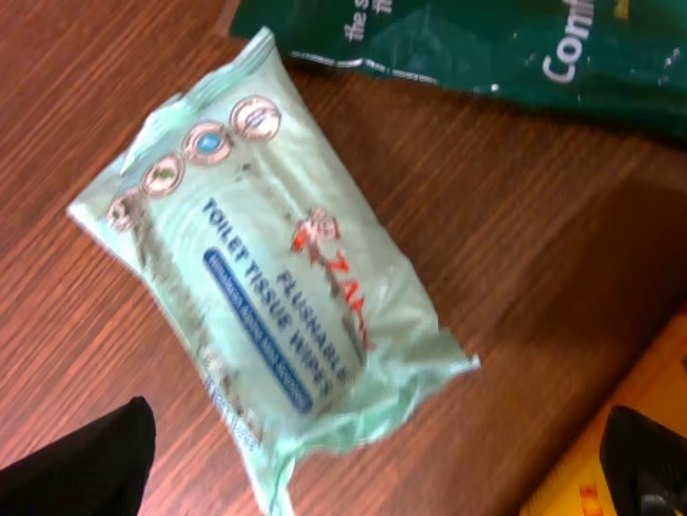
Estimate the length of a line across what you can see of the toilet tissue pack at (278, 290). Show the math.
Physical size ≈ 11.3 cm
Edges: (160, 107), (374, 439)
Size in pixels = sqrt((374 - 160)^2 + (439 - 107)^2) = 395 px
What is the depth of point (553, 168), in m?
0.153
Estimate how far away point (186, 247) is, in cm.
12.4
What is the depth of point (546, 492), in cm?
12.5
